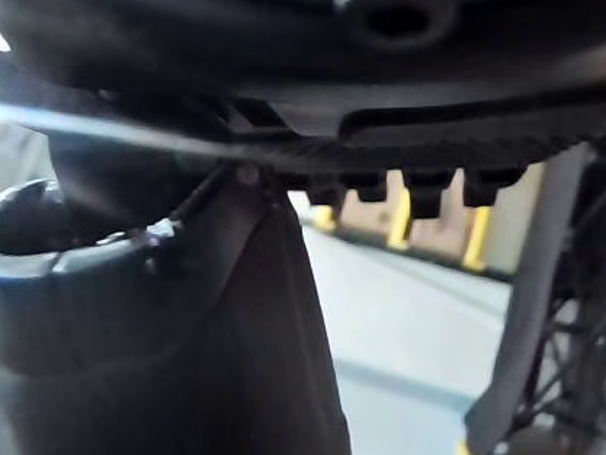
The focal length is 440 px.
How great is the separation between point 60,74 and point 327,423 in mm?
70

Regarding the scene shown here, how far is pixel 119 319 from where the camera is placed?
0.060m

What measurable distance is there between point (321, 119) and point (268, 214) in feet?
0.063

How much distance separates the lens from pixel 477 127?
6.1 centimetres

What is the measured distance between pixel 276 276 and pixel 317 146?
0.075 feet

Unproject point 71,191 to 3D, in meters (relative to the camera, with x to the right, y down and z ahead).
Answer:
(-0.035, -0.005, 0.071)

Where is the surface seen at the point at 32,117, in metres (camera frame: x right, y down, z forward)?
(-0.037, -0.015, 0.065)

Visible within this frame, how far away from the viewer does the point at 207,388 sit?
6.4cm

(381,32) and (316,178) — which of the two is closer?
(381,32)

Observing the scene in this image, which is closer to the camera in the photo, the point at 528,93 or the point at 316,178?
the point at 528,93

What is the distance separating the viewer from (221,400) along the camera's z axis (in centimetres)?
6.5

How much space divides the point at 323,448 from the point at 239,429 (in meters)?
0.019

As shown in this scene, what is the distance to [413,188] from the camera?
9.0 centimetres

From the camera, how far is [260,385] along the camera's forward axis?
69 millimetres

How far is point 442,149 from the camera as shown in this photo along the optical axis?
6.9 centimetres

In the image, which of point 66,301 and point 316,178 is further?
point 316,178

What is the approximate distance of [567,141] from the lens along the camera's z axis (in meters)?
0.067

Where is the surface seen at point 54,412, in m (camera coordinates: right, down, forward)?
(-0.035, 0.026, 0.065)

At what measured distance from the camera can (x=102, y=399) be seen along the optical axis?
6.3 centimetres

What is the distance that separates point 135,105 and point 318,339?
0.052m
